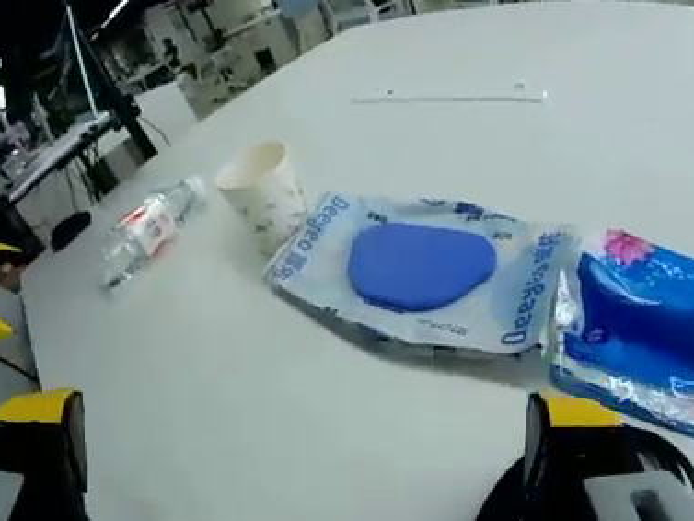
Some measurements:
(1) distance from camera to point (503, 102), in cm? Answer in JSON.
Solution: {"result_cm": 40.6}
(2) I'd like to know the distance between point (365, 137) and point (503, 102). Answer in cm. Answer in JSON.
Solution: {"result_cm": 17.5}
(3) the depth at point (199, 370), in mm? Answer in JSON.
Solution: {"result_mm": 267}
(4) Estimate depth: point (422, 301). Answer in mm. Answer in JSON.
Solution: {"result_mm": 232}
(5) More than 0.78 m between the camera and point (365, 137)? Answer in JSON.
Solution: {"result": false}
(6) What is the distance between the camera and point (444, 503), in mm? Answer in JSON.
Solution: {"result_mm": 154}
